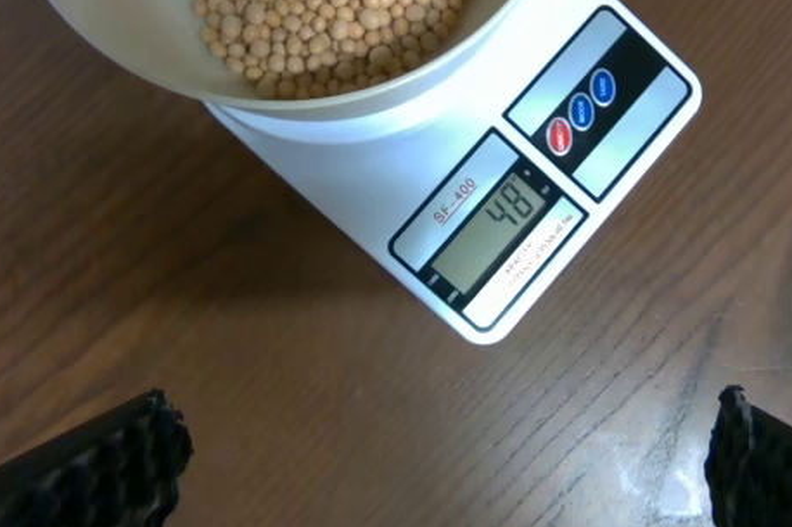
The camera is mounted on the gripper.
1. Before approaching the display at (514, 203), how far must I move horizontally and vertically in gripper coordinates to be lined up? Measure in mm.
Right by 26 mm / down by 20 mm.
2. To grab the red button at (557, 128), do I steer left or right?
Right.
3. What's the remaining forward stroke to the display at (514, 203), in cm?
About 14.9 cm.
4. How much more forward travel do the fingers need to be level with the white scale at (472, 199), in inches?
About 5.8 in.
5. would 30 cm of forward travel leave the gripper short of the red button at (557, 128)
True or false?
False.
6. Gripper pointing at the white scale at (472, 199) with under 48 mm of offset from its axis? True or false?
True.
